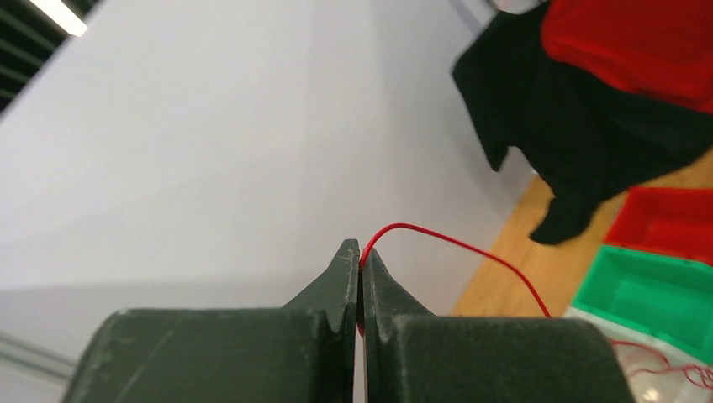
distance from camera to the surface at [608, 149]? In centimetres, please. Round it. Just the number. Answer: 73
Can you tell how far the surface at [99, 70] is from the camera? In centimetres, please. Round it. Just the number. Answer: 58
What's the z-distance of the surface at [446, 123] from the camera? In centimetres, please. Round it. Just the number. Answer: 84
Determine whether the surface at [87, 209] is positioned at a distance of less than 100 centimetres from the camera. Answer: yes
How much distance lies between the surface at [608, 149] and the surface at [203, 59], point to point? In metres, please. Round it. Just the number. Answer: 0.80
